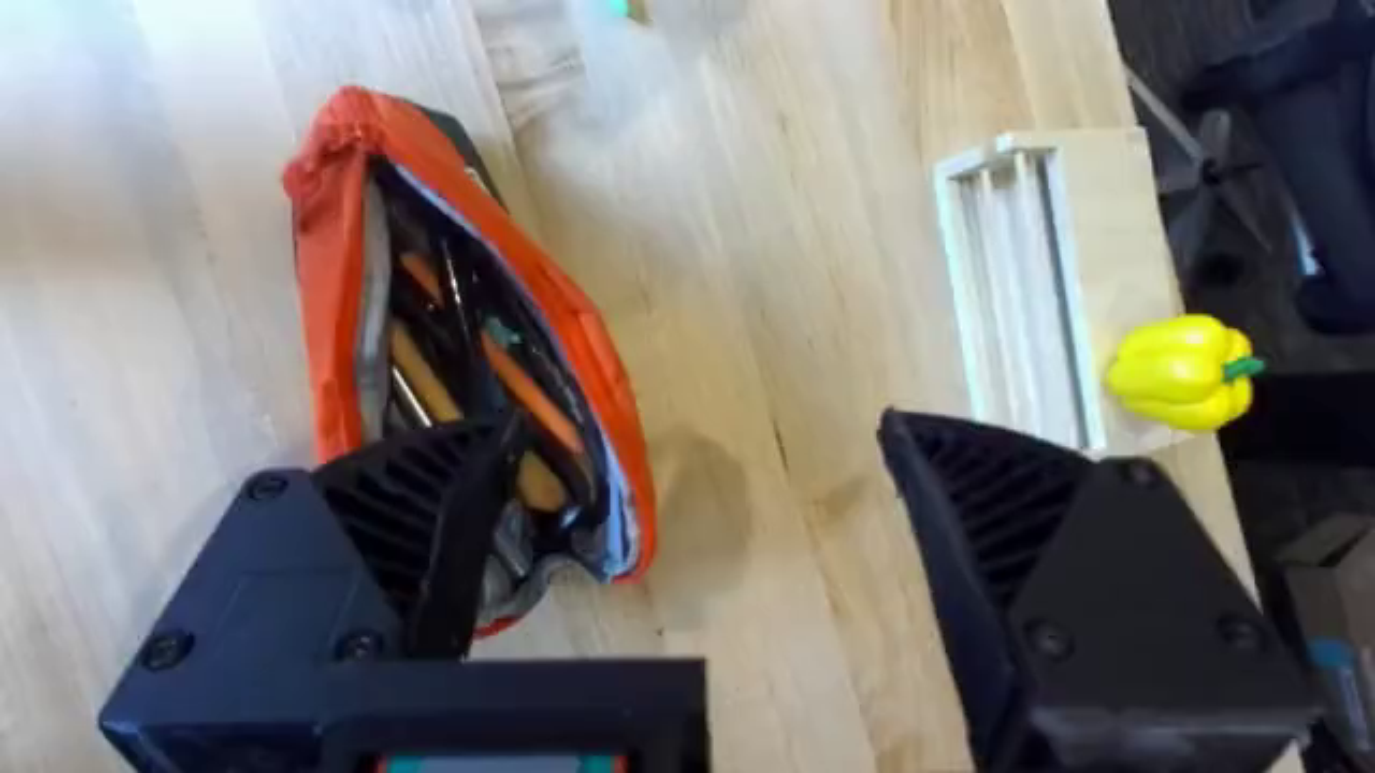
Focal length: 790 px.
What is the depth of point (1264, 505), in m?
1.893
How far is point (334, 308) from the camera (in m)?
0.297
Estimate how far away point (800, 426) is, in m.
0.432
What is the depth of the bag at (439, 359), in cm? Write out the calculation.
Actual span ~ 20.5 cm
Edge pixels: (294, 161), (600, 579)
Span in pixels = sqrt((600 - 294)**2 + (579 - 161)**2) = 518 px
Distance = focal length * actual span / span in pixels = 790 * 20.5 / 518 = 31.3 cm
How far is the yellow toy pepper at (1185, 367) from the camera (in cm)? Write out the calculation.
Actual span ~ 5.9 cm
Edge pixels: (1164, 424), (1205, 315)
Span in pixels = sqrt((1205 - 1164)**2 + (424 - 315)**2) = 116 px
Distance = focal length * actual span / span in pixels = 790 * 5.9 / 116 = 40.2 cm
